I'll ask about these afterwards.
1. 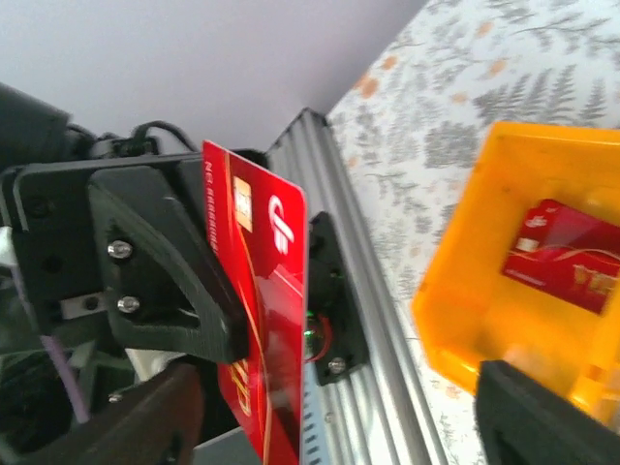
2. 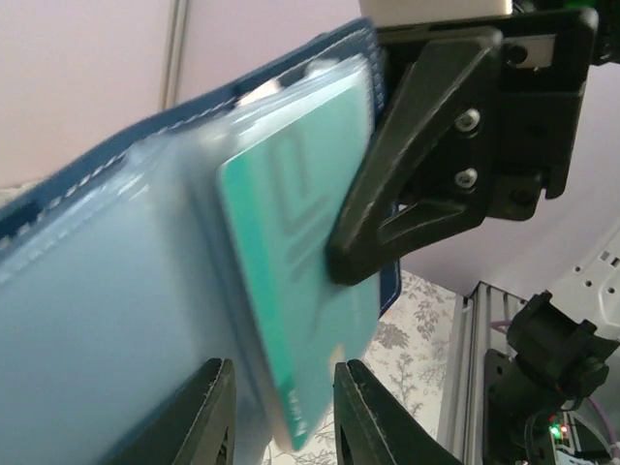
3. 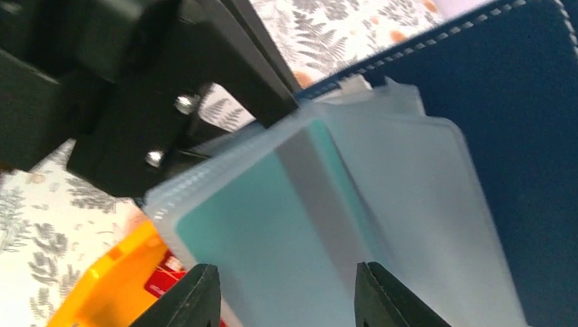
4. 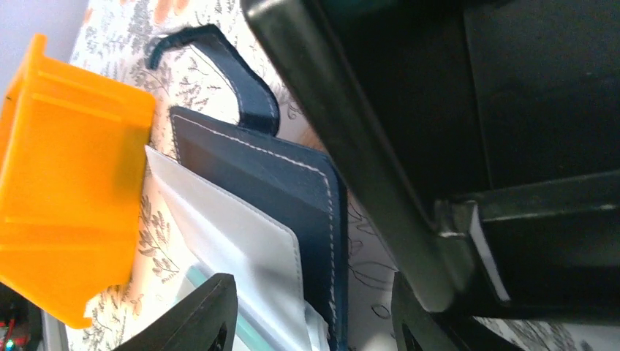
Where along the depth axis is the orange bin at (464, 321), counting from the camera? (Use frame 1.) 301 millimeters or so.
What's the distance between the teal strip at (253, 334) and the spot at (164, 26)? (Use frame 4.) approx 266 millimeters
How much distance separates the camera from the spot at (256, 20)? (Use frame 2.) The camera is 775 millimeters from the spot at (256, 20).
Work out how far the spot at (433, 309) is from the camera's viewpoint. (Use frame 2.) That's 676 millimeters.
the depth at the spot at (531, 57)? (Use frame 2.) Maybe 140 millimeters.
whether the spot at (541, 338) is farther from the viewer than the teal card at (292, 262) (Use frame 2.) Yes.
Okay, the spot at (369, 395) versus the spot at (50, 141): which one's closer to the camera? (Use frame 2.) It's the spot at (369, 395).
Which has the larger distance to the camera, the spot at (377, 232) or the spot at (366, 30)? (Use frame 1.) I think the spot at (366, 30).
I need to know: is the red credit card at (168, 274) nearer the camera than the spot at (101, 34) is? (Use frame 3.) No.
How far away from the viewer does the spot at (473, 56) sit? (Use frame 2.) Roughly 126 millimeters.
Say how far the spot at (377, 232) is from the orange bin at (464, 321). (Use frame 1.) Roughly 163 millimeters in a straight line.
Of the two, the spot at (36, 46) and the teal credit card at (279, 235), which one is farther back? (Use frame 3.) That's the teal credit card at (279, 235).
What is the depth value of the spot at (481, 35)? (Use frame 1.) 413 millimeters or so.
